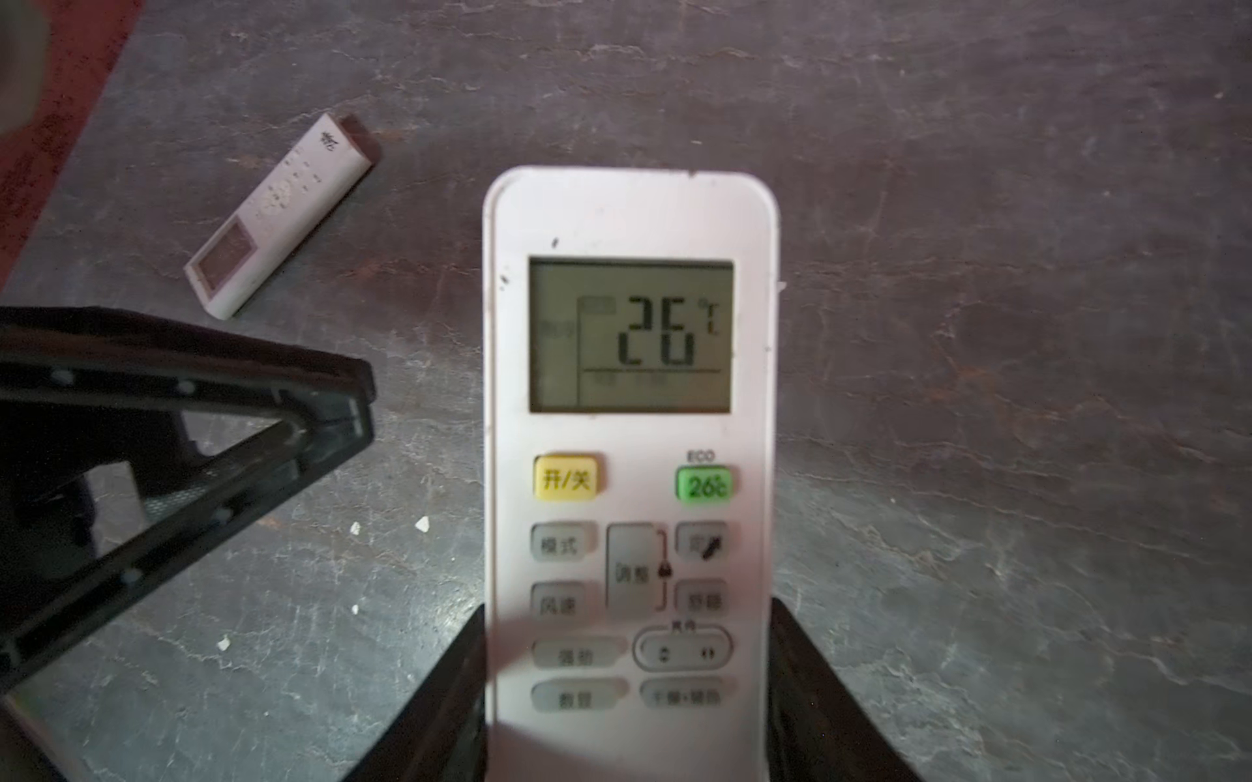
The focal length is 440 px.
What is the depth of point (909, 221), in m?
0.226
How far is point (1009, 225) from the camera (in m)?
0.214
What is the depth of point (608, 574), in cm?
8.1
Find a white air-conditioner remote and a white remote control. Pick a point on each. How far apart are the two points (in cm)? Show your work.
White air-conditioner remote: at (628, 262), depth ≈ 7.9 cm
White remote control: at (323, 164), depth ≈ 31.2 cm
Difference across the image ≈ 24.4 cm
Depth difference = 31.2 − 7.9 = 23.3 cm
Distance = √(difference across the image² + depth difference²) = √(24.4² + 23.3²) = 33.7 cm
